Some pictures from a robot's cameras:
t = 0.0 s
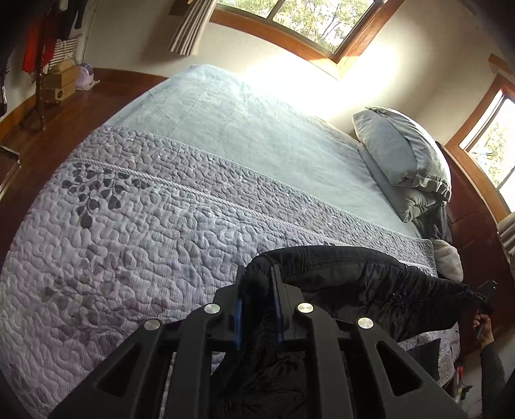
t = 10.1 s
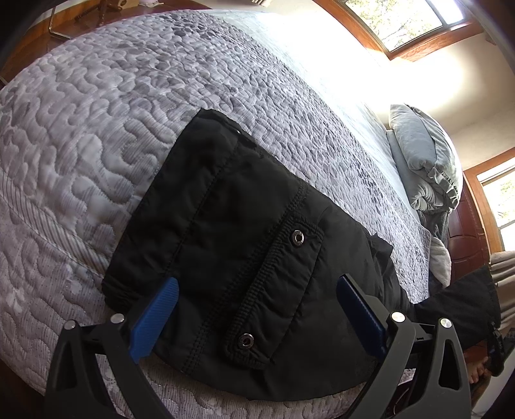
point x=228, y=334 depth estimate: 4 inches
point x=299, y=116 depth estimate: 13 inches
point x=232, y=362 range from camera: 4 inches
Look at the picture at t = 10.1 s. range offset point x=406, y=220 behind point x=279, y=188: 22 inches
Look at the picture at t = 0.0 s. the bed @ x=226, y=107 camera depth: 27 inches
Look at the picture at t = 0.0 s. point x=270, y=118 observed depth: 32 inches
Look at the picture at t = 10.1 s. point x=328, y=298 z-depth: 6 inches
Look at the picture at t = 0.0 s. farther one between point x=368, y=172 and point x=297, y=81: point x=297, y=81
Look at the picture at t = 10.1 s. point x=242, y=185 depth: 5 inches
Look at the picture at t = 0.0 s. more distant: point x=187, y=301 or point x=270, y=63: point x=270, y=63
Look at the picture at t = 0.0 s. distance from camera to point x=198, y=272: 11 inches
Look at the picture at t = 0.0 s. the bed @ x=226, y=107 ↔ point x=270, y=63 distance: 44 inches
